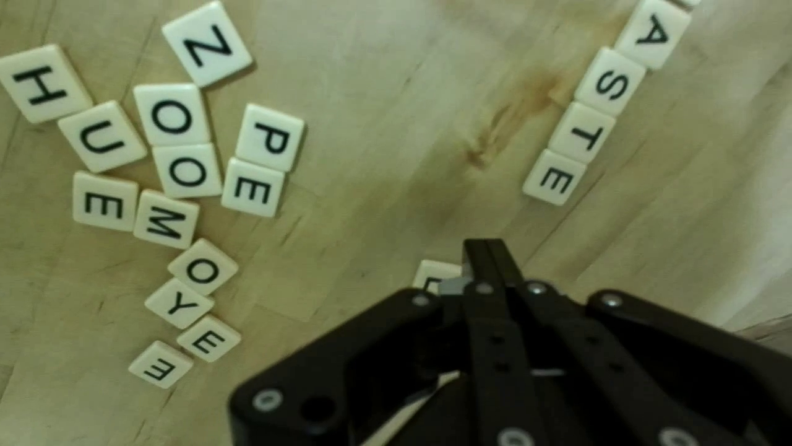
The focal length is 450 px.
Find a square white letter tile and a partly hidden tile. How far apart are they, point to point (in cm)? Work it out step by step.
Square white letter tile: pixel (614, 75), depth ≈ 15.6 cm
Partly hidden tile: pixel (202, 267), depth ≈ 17.1 cm
Offset across the image ≈ 16.2 cm
Depth offset = 17.1 - 15.6 = 1.5 cm
Total distance = √(offset across the image² + depth offset²) = √(16.2² + 1.5²) = 16.3 cm
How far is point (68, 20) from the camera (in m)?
0.13
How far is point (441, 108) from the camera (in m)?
0.16
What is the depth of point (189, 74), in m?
0.14
